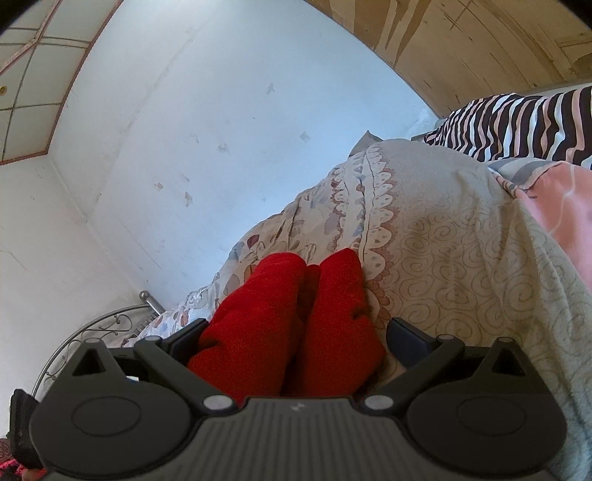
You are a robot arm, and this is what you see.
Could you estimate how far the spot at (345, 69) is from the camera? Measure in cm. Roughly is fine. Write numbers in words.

one hundred fourteen centimetres

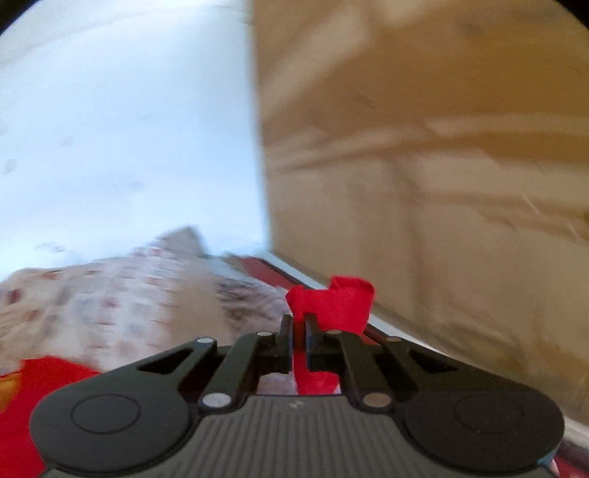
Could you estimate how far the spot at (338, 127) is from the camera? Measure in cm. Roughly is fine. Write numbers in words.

sixty-three centimetres

